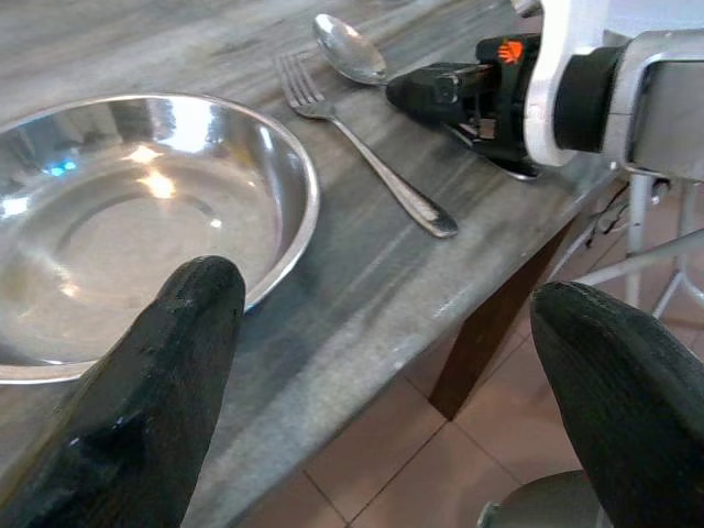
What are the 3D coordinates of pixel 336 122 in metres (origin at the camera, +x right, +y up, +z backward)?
(-0.011, 0.086, -0.271)

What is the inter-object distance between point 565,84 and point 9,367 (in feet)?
0.792

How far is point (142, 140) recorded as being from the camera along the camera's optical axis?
0.228 meters

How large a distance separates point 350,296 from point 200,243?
74 mm

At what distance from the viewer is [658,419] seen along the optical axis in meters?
0.062

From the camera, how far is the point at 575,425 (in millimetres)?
81

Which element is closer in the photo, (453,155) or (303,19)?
(453,155)

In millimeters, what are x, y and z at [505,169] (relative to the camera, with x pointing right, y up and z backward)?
(86, 53, -252)

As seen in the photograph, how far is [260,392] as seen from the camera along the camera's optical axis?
16.3cm

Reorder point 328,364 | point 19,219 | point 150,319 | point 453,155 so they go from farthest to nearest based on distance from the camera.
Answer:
point 453,155 → point 19,219 → point 328,364 → point 150,319

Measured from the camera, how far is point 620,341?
0.071 metres

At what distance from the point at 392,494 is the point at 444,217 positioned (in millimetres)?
730

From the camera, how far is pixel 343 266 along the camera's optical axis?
0.202 metres

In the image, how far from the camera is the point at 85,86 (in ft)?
0.951

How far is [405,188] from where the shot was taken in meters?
0.237

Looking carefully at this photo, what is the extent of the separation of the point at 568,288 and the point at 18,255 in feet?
0.695

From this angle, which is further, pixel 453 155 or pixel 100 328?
pixel 453 155

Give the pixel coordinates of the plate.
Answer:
(143,220)
